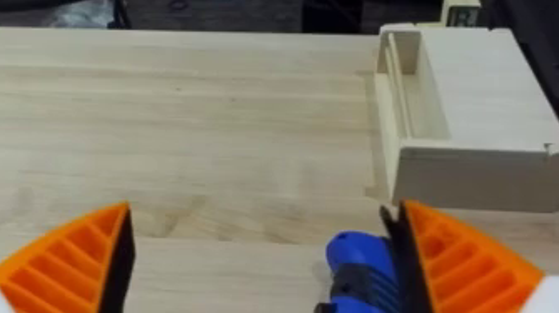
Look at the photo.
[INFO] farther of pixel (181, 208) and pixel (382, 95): Pixel (382, 95)
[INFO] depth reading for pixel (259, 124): 517 mm
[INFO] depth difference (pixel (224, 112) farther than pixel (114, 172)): 70 mm
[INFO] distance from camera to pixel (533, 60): 509 mm
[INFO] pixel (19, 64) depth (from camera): 596 mm
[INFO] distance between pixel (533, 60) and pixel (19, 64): 470 mm
